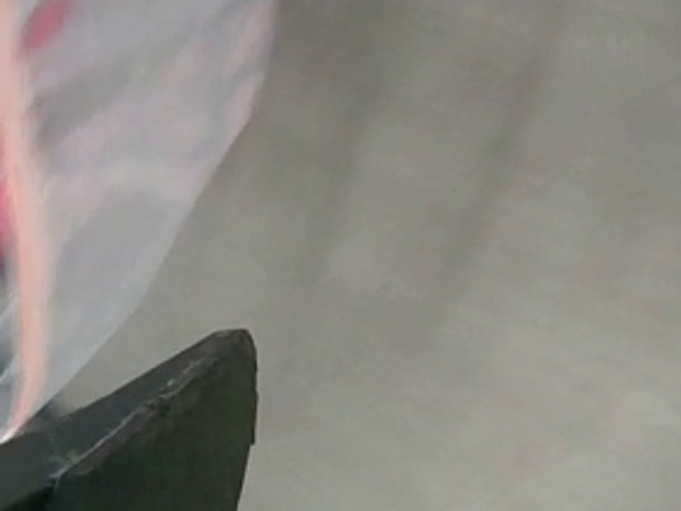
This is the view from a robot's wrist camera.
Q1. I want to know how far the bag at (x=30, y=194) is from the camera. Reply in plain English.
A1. The camera sees the bag at (x=30, y=194) at a depth of 28.6 centimeters.

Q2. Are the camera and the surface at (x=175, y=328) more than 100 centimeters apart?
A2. nope

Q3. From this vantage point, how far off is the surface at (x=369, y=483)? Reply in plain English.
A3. As far as I can tell, the surface at (x=369, y=483) is 48.2 centimeters from the camera.

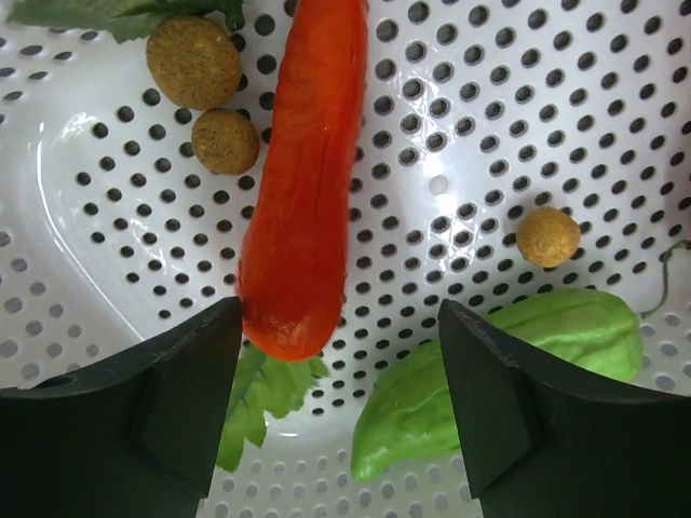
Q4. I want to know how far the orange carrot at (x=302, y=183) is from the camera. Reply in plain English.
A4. The camera sees the orange carrot at (x=302, y=183) at a depth of 13.4 centimeters.

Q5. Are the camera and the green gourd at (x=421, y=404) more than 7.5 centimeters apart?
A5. yep

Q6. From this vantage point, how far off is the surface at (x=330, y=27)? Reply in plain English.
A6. As far as I can tell, the surface at (x=330, y=27) is 12.2 centimeters from the camera.

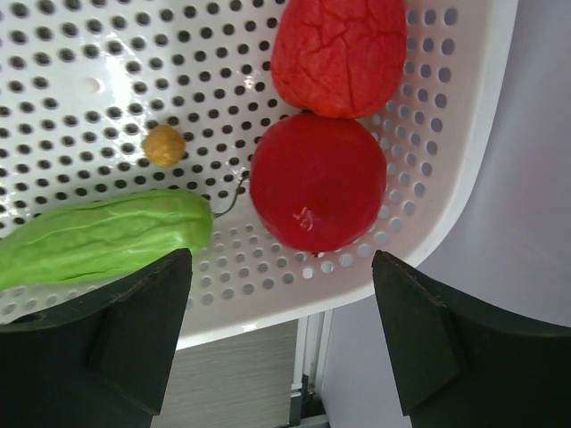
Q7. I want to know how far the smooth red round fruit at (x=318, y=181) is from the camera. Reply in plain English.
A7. The camera sees the smooth red round fruit at (x=318, y=181) at a depth of 16.6 centimeters.

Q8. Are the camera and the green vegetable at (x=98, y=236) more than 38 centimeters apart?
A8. nope

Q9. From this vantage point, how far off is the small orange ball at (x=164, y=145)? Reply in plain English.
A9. As far as I can tell, the small orange ball at (x=164, y=145) is 19.2 centimeters from the camera.

